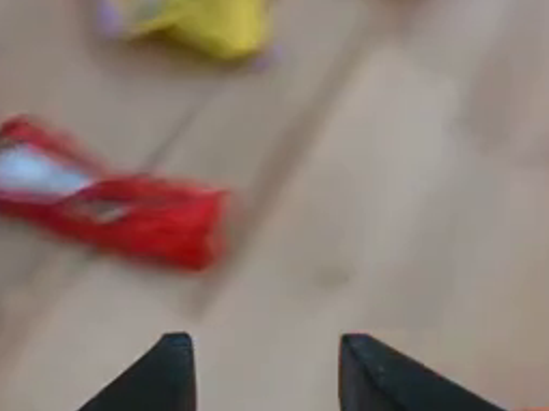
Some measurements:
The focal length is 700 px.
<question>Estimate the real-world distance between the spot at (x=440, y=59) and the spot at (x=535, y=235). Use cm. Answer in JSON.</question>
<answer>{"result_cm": 8.6}</answer>
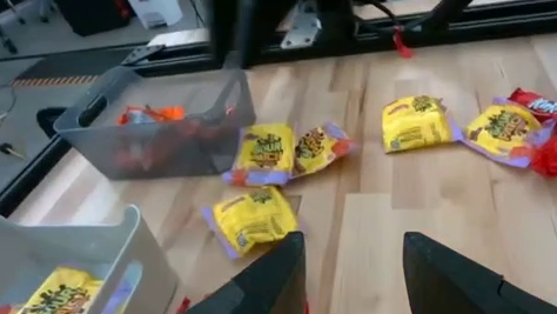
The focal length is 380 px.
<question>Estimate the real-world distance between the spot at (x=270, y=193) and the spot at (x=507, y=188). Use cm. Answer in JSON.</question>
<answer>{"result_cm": 21.7}</answer>
